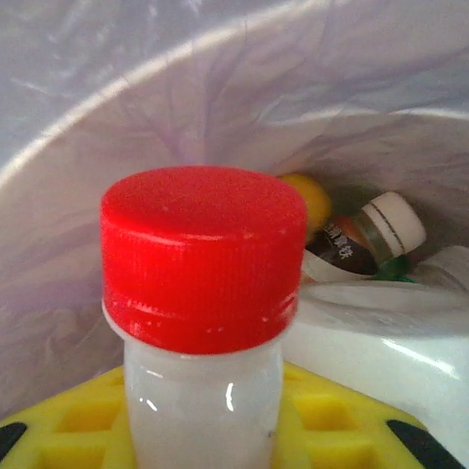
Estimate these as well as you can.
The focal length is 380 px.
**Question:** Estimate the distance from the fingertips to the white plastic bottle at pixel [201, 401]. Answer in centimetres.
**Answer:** 4.3cm.

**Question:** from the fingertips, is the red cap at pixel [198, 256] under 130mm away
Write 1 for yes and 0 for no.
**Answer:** 1

